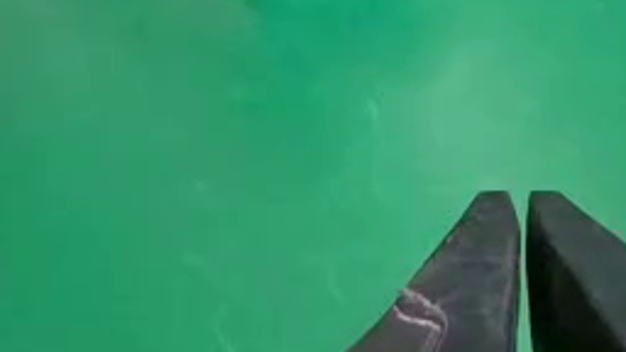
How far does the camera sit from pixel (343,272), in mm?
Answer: 261
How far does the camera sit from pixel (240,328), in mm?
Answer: 271
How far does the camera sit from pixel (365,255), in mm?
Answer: 260
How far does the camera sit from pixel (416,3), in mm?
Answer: 293
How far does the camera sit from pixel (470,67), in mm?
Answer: 270
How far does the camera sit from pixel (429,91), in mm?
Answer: 274
